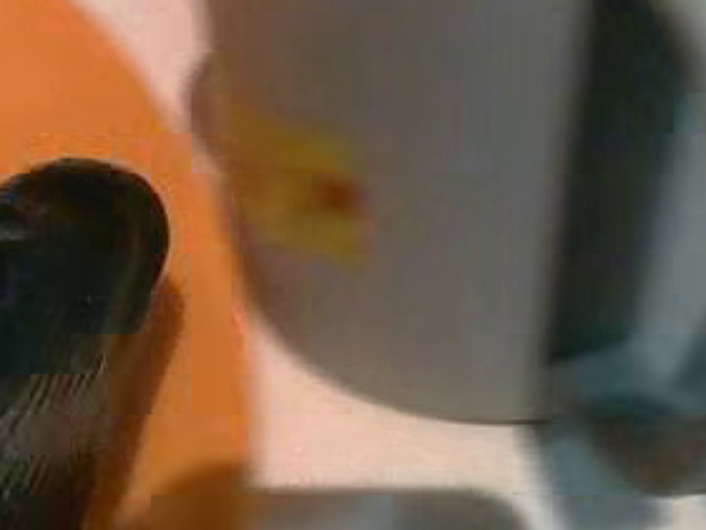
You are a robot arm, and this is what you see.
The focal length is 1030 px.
<question>What distance is the spot at x=518, y=6 from the camera at? Tell me briefly.</question>
<answer>8.7 centimeters.</answer>
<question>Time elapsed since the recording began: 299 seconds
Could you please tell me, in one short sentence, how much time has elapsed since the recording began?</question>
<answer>The time elapsed since the recording began is 299 seconds.</answer>
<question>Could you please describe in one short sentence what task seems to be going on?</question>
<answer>The view is too close and blurry to tell the exact task, though the camera seems to be held near a grey object with a curved edge.</answer>
<question>Let me know the depth of the point at x=71, y=335. Tell me briefly.</question>
<answer>Close to 7.9 centimeters.</answer>
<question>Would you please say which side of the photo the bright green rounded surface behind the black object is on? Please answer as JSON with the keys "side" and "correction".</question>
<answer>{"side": "left", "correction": "The rounded surface behind the black object is orange, not bright green."}</answer>
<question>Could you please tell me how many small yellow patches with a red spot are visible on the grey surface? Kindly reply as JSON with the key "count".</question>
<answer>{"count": 1}</answer>
